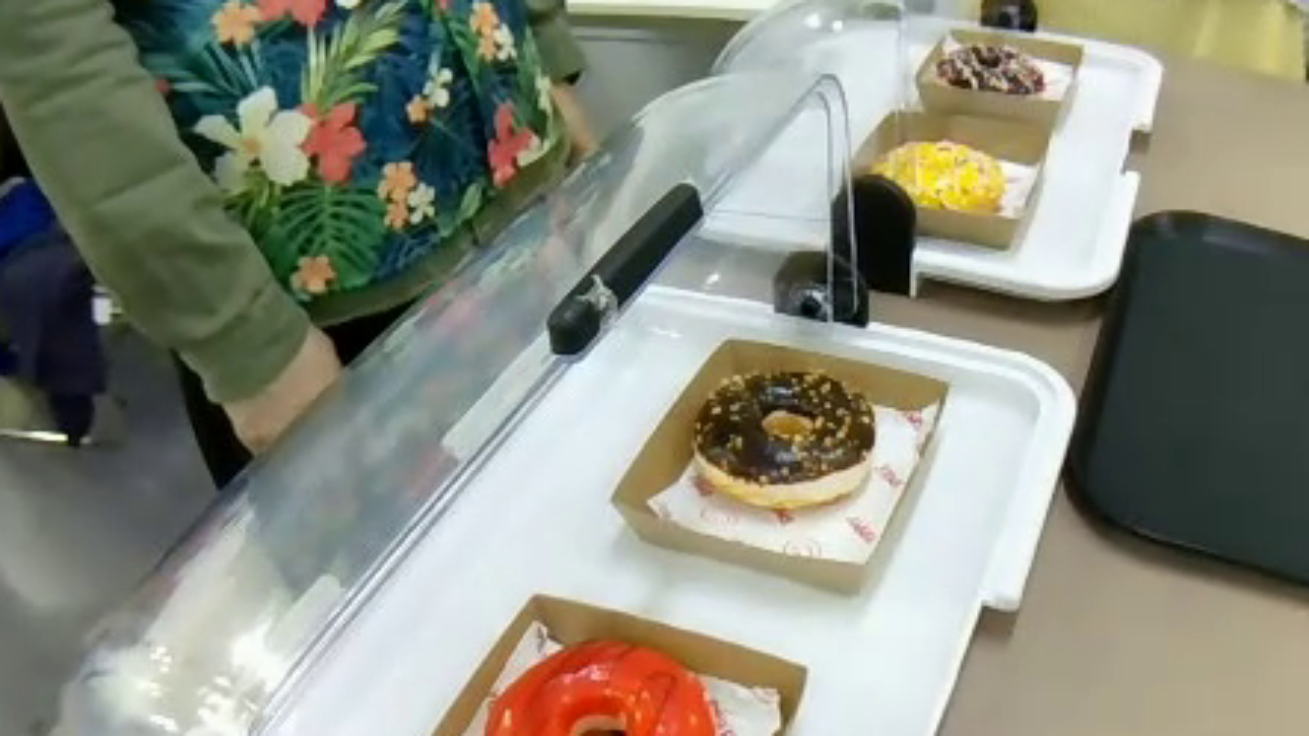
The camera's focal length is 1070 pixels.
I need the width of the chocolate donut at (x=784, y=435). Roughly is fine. 91 mm.
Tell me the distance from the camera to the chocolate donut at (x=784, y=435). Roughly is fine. 552 mm.
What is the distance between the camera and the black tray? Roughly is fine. 559 mm.
